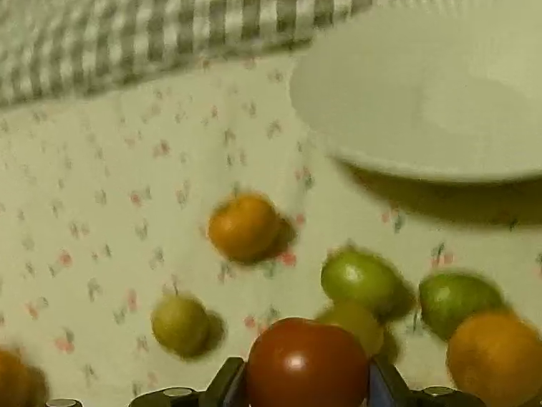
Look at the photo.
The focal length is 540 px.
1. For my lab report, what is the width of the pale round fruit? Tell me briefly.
For the pale round fruit, the width is 27 mm.
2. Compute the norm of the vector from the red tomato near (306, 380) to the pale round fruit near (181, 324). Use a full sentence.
The straight-line distance between the red tomato and the pale round fruit is 117 mm.
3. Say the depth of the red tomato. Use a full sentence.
Looking through the camera, the red tomato is about 127 mm away.
